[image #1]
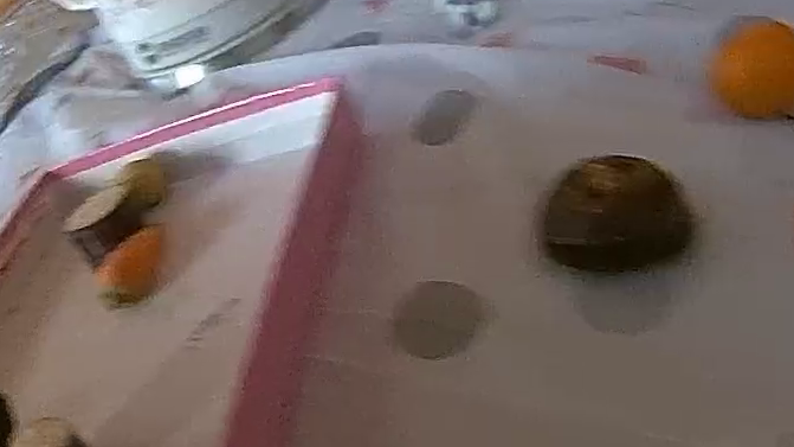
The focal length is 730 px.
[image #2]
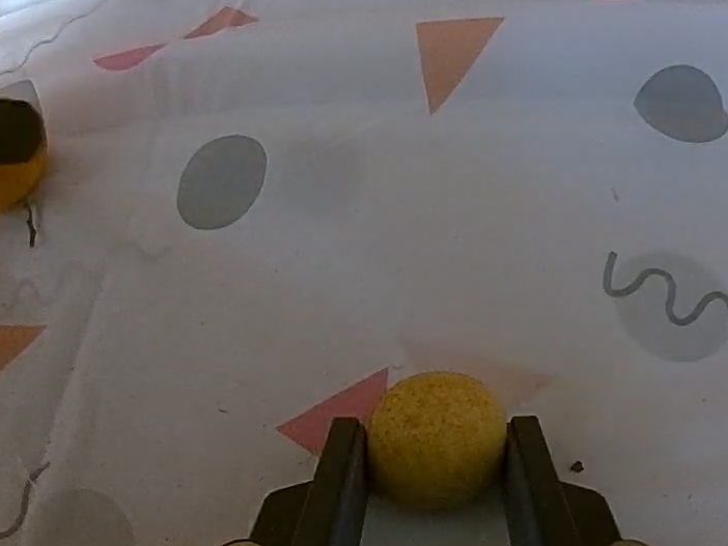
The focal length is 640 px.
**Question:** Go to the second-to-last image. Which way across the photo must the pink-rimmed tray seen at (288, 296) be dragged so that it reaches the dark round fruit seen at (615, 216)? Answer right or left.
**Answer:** right

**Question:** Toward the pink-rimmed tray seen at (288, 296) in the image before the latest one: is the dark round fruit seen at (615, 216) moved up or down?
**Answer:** down

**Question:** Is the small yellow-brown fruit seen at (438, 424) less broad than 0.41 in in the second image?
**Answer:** no

